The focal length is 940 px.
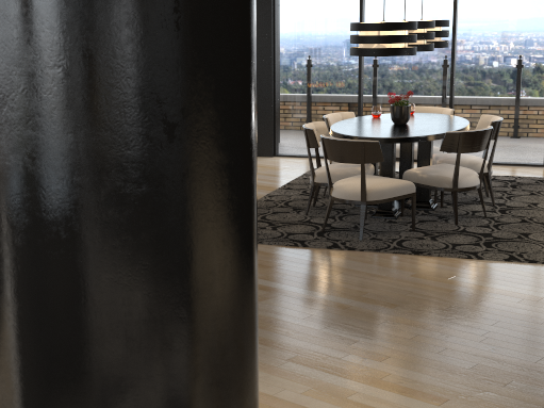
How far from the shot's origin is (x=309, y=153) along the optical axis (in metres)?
8.29

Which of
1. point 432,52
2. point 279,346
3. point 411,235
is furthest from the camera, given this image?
point 432,52

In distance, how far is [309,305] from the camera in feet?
19.1

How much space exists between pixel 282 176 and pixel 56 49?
8.16 m

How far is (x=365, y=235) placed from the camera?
7.60 metres

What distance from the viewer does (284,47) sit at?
39.0 ft

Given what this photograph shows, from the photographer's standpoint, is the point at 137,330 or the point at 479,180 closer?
the point at 137,330

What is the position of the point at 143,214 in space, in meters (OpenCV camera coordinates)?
(-0.36, 0.03, 2.60)

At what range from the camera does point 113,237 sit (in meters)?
2.59

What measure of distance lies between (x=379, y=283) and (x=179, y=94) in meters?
3.93

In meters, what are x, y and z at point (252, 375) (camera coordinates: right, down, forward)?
(-0.06, 0.54, 2.91)

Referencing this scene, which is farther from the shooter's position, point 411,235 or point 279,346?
point 411,235

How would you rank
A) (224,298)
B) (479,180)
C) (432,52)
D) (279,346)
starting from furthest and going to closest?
1. (432,52)
2. (479,180)
3. (279,346)
4. (224,298)

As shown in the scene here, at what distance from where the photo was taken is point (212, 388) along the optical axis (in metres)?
2.78

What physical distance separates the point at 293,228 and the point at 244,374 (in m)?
5.04

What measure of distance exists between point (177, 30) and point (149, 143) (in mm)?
310

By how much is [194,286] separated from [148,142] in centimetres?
44

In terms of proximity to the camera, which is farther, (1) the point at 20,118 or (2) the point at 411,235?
(2) the point at 411,235

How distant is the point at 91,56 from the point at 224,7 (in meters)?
0.39

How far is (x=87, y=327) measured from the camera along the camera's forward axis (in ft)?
8.66

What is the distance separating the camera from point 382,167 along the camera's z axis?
8.22 meters

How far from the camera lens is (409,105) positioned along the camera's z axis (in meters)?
8.64

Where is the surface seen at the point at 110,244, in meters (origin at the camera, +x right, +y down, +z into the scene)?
(-0.45, 0.11, 2.60)
